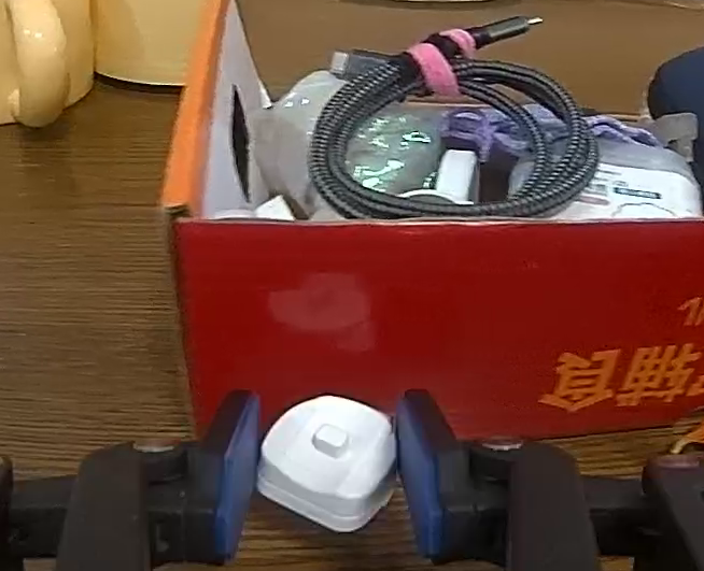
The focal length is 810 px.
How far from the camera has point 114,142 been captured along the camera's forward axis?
0.35m

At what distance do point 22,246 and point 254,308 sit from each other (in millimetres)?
150

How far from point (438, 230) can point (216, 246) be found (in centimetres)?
4.5

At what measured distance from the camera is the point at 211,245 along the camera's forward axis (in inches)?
6.30

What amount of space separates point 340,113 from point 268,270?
0.328 ft

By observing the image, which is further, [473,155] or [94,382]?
[473,155]

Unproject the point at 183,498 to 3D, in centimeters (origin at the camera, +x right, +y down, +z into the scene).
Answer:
(-2.1, 2.8, 9.9)

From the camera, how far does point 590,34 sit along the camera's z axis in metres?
0.37

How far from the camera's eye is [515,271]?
0.17 m

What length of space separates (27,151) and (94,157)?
0.04 meters

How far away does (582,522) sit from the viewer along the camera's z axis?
0.276ft

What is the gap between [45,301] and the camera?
0.25 m

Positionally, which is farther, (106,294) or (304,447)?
(106,294)

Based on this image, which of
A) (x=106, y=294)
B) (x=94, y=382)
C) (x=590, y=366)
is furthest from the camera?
(x=106, y=294)

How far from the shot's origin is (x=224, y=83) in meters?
0.26

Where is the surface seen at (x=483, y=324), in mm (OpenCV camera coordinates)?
(29, 9, 178)

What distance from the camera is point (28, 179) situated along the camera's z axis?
0.32 meters

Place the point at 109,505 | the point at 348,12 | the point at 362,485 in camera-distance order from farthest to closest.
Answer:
1. the point at 348,12
2. the point at 362,485
3. the point at 109,505

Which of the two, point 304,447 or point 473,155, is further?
point 473,155

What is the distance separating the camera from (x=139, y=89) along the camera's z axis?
16.13 inches

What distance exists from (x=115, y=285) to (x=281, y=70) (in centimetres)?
15.4

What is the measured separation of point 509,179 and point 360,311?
0.10 metres

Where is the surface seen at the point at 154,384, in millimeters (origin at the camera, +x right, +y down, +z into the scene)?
(-56, 29, 224)
